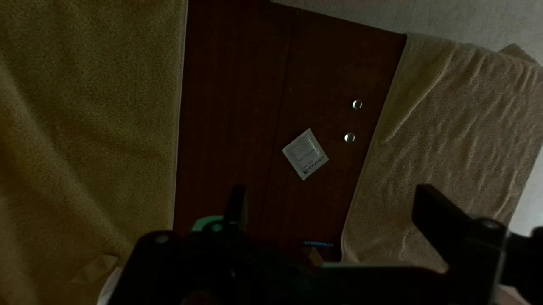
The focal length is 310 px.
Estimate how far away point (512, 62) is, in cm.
66.3
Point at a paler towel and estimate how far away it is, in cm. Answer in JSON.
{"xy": [458, 127], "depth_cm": 67.4}
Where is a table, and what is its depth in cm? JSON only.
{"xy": [229, 127], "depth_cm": 50.1}
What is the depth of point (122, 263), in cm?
49.6
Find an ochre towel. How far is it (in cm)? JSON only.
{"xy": [93, 105], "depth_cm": 41.5}
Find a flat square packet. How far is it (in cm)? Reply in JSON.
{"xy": [306, 154], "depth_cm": 56.4}
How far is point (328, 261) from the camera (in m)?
0.676
